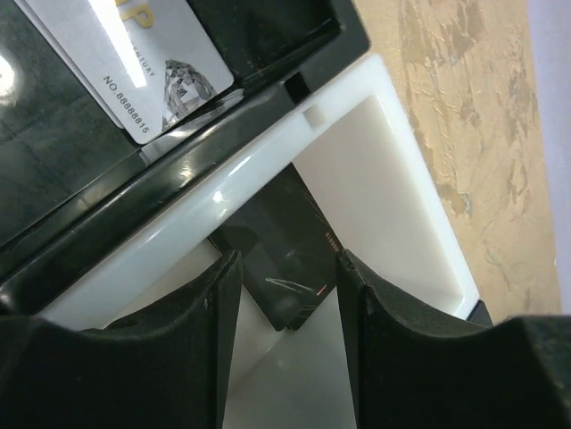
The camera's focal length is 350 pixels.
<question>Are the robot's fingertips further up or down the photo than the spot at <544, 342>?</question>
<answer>In the photo, the robot's fingertips appear further up.</answer>
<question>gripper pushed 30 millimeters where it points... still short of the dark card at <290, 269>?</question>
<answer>No.</answer>
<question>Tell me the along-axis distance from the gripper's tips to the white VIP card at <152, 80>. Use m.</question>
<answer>0.053 meters along the approach axis.</answer>
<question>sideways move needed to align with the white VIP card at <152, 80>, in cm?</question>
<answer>Maybe 5.6 centimeters to the left.</answer>
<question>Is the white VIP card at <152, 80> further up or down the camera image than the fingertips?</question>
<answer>In the camera image, the white VIP card at <152, 80> appears further up.</answer>
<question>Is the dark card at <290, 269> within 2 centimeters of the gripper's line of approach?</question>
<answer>No.</answer>
